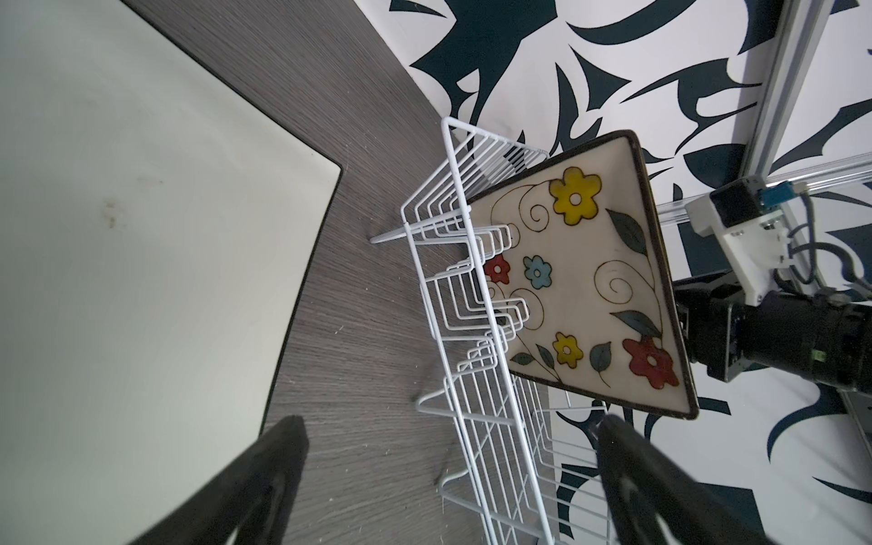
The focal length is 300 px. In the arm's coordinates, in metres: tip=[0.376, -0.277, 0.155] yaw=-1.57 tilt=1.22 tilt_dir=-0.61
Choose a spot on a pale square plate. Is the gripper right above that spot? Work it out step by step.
Pale square plate: pixel (142, 212)
Where the gripper would land: (221, 424)
Gap right in the image ≈ -0.060 m
Gap up in the image ≈ 0.090 m
Image right, in the arm's axes = (cos(yaw), sin(yaw)) = (cos(-1.57), sin(-1.57)) = (0.001, -1.000)
Image up, in the arm's axes = (-sin(yaw), cos(yaw)) = (1.000, 0.001)
Move = gap right * image right + gap up * image up = -0.060 * (0.001, -1.000) + 0.090 * (1.000, 0.001) = (0.090, 0.060) m
Goal = tip + move = (0.376, -0.277) + (0.090, 0.060) = (0.466, -0.217) m
Distance to move = sqrt(0.090^2 + 0.060^2) = 0.108 m
Lined up (within 0.02 m)? 0.108 >= 0.02, so no
